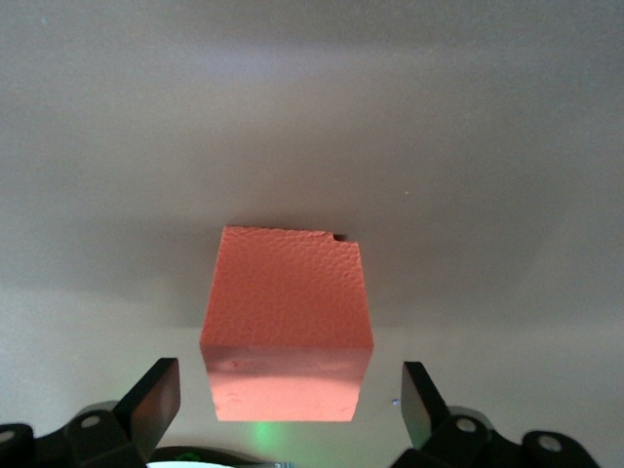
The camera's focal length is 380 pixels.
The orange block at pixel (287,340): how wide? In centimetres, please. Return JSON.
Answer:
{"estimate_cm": 5.9}
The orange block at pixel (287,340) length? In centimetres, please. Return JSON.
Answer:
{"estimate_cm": 8.3}
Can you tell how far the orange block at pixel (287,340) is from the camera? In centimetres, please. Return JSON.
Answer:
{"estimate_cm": 12.9}
